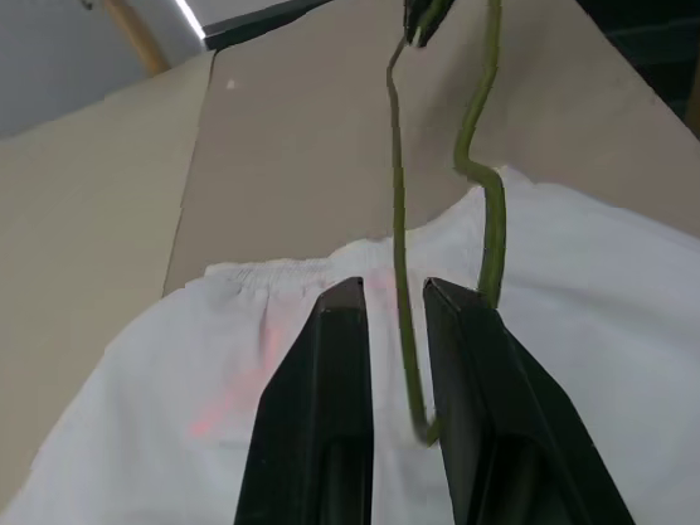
(1) From this vantage point, how far off is the spot at (588, 78) (centimetres)? A rough figure will do. Don't use digits.
Solution: thirty-eight centimetres
(2) Tell me how far into the scene the spot at (229, 76) sits, measured from the camera. Use centimetres. A rough figure will do. Don't use digits.
Solution: sixty-four centimetres
(3) Estimate the real-world distance between the spot at (291, 229) and the spot at (185, 272). Use centimetres. A rough figure will do. Don't use digits.
Solution: ten centimetres
(4) What depth would a depth sensor at the camera report for the spot at (146, 278) (centimetres)? A rough figure will do. Don't use digits.
Solution: forty-four centimetres
